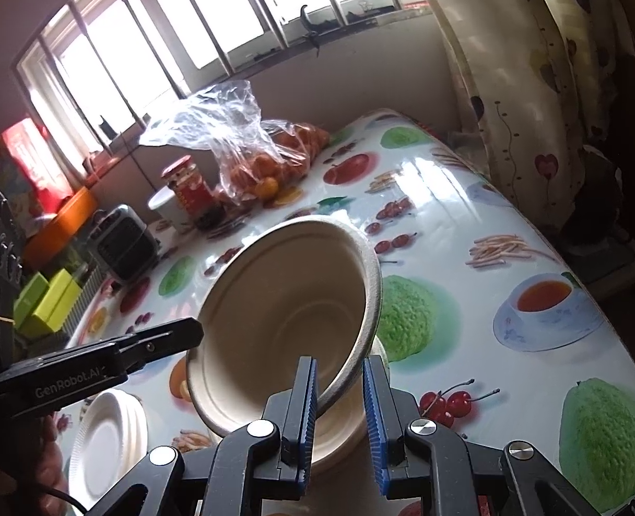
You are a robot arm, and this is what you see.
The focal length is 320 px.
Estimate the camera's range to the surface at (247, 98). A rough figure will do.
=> 568mm
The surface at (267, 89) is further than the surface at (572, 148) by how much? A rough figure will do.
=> 249mm
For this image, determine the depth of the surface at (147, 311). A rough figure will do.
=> 464mm
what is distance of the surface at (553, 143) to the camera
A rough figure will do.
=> 387mm
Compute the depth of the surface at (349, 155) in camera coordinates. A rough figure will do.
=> 550mm
